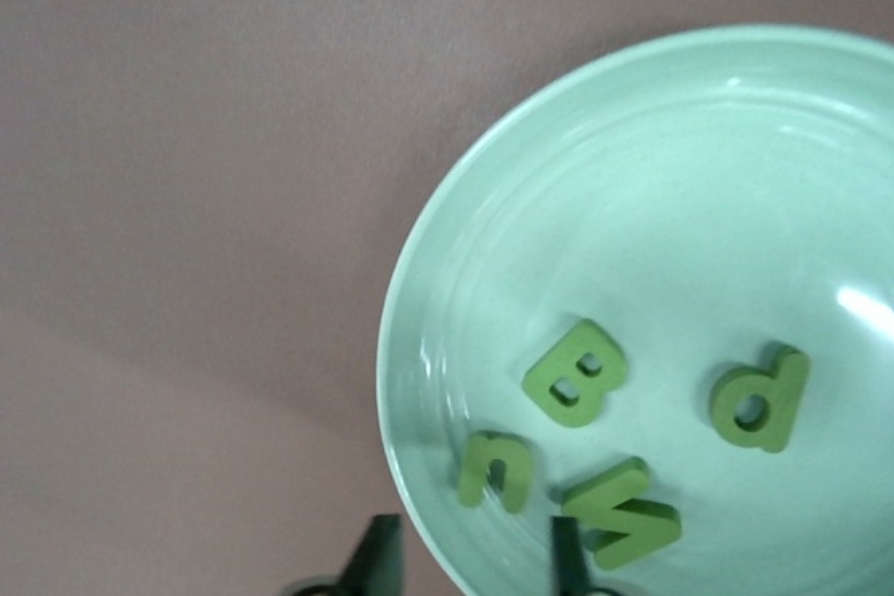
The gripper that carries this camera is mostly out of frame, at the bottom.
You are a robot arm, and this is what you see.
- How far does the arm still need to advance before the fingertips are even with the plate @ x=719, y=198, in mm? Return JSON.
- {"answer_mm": 26}
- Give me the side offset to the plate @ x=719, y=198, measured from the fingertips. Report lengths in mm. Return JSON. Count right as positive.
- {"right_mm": 71}
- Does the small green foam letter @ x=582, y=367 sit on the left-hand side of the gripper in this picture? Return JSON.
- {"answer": false}
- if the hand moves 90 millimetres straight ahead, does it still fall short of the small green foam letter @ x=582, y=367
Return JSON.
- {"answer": false}
